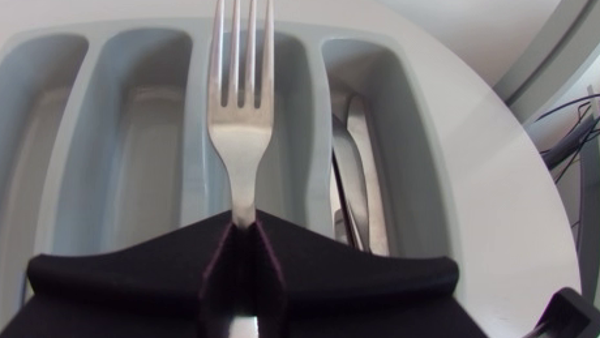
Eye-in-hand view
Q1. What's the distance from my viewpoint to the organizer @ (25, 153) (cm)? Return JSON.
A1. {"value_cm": 14.3}

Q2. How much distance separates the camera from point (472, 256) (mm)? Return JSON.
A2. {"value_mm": 198}

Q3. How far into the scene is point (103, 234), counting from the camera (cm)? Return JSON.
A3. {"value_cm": 14.1}

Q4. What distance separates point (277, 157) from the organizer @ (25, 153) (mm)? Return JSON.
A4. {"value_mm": 182}

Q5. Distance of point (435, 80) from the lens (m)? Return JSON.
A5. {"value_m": 0.272}

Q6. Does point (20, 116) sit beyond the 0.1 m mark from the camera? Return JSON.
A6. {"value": true}

